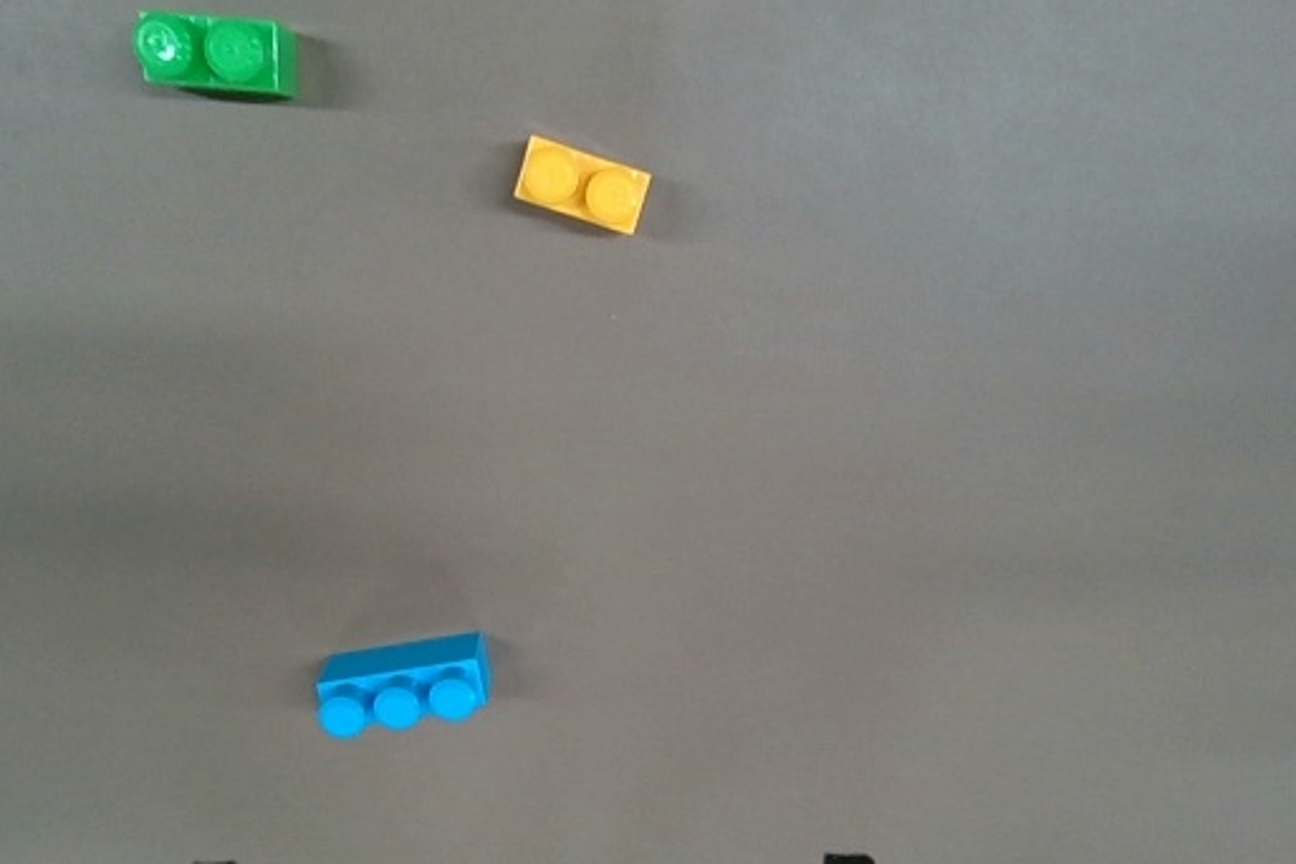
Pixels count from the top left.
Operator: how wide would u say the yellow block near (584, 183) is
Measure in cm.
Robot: 3 centimeters.
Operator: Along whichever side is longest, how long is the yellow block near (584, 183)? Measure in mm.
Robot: 62 millimeters.
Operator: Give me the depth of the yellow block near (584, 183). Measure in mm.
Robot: 485 millimeters.
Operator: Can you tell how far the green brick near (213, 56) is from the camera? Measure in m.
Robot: 0.44 meters.
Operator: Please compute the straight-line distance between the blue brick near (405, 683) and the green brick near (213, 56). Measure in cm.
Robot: 34 centimeters.
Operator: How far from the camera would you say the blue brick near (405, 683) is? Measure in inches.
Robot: 22 inches.
